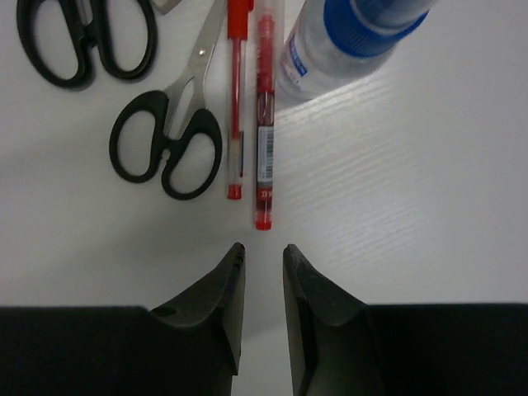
(1) Would you need to slide right to line up with the red pen at [235, 29]?
Solution: No
(2) Would you need to slide right to line up with the blue-capped bottle at [340, 40]?
Solution: Yes
(3) After going 4 cm forward, am I still short of the red pen at [235, 29]?
Solution: Yes
(4) What forward advance puts the fingertips level with the blue-capped bottle at [340, 40]? (Unit: centimetres) Just the number.
Solution: 0.9
